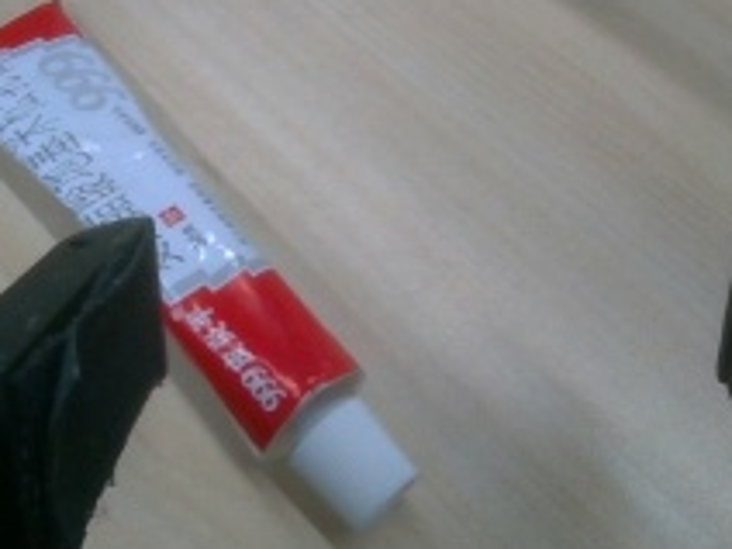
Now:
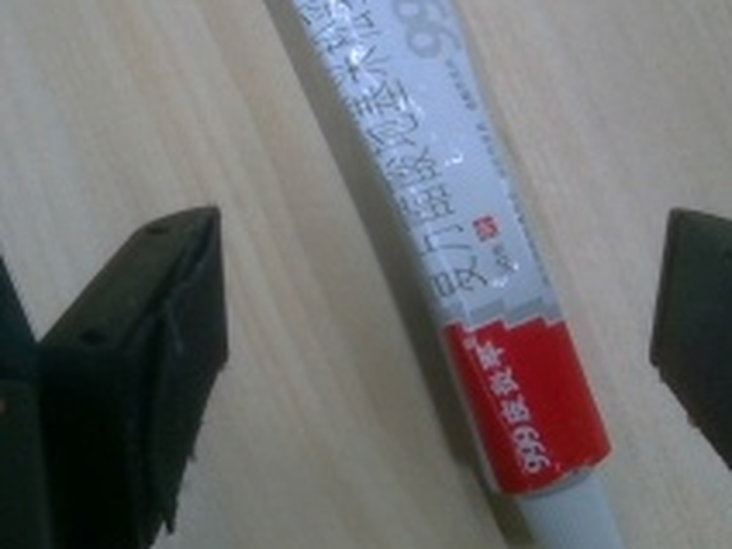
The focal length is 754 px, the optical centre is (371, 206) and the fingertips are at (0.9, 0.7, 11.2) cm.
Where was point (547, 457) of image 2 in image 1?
[281, 389]
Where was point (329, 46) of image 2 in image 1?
[0, 127]
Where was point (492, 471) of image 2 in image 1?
[246, 435]
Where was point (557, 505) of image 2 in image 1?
[319, 440]
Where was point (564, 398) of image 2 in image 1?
[284, 329]
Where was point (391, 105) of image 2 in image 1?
[63, 151]
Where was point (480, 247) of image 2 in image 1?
[170, 232]
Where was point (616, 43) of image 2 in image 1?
[278, 61]
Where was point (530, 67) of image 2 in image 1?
[209, 104]
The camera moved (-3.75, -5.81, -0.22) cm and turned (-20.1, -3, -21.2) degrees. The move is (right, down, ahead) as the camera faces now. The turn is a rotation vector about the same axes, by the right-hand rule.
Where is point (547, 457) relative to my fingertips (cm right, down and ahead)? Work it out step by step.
Same point in image 1: (281, 389)
Lens distortion: small
With the camera's turn undone = (281, 389) rotated by (20.1, 3, 21.2) degrees = (311, 90)
Disparity in y = 90 − 457 = -367 px
Pixels from centre = 90 − 206 = -116 px
Depth = (focal length × move down − pixels from centre × move ahead) ÷ disparity = (754 × (-5.81) − (-116) × (-0.22)) ÷ (-367) = (-4380.74 − 25.52) ÷ (-367) = -4406.26 ÷ (-367) = 12.0 cm
Right of the camera = (x − centre x) × depth ÷ focal length = (547 − 371) × 12.0 ÷ 754 = 2.8 cm
Down from the camera = (y − centre y) × depth ÷ focal length = (457 − 206) × 12.0 ÷ 754 = 4.0 cm
From the fingertips = (right, down, depth) − fingertips = (2.8, 4.0, 12.0) − (0.9, 0.7, 11.2) = (1.9, 3.3, 0.8) cm
Between the fingers? no
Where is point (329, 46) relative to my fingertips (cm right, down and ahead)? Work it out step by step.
Same point in image 1: (0, 127)
Lens distortion: small
With the camera's turn undone = (0, 127) rotated by (20.1, 3, 21.2) degrees = (111, -296)
Disparity in y = -296 − 46 = -342 px
Pixels from centre = -296 − 206 = -502 px
Depth = (focal length × move down − pixels from centre × move ahead) ÷ disparity = (754 × (-5.81) − (-502) × (-0.22)) ÷ (-342) = (-4380.74 − 110.44) ÷ (-342) = -4491.18 ÷ (-342) = 13.1 cm
Right of the camera = (x − centre x) × depth ÷ focal length = (329 − 371) × 13.1 ÷ 754 = -0.7 cm
Down from the camera = (y − centre y) × depth ÷ focal length = (46 − 206) × 13.1 ÷ 754 = -2.8 cm
From the fingertips = (right, down, depth) − fingertips = (-0.7, -2.8, 13.1) − (0.9, 0.7, 11.2) = (-1.6, -3.5, 1.9) cm
Between the fingers? no
